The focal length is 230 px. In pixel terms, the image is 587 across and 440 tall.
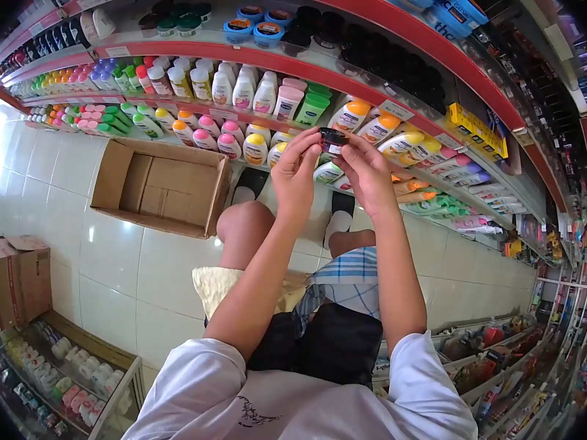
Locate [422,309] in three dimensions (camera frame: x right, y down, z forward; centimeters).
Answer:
(23.3, 16.1, 33.3)

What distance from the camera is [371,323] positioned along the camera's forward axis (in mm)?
416

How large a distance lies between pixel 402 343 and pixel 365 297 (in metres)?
0.13

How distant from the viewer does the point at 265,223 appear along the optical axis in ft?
1.31

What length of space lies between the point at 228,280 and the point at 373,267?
0.926ft

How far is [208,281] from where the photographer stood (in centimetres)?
38.3

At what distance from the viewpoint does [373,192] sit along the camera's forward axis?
31.8 centimetres

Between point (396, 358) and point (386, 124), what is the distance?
0.49 m

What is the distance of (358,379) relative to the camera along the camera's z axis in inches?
14.55

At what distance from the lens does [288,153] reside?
0.32 m

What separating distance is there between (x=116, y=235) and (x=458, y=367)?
9.905 ft

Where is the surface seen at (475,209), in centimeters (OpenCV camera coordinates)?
(86.2, -5.2, 80.6)

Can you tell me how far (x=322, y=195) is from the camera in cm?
102.5

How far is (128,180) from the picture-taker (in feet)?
2.50

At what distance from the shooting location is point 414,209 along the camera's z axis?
0.94m

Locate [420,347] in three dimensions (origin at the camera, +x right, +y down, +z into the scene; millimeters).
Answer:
(201, 201, 271)

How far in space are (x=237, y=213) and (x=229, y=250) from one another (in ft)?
0.25
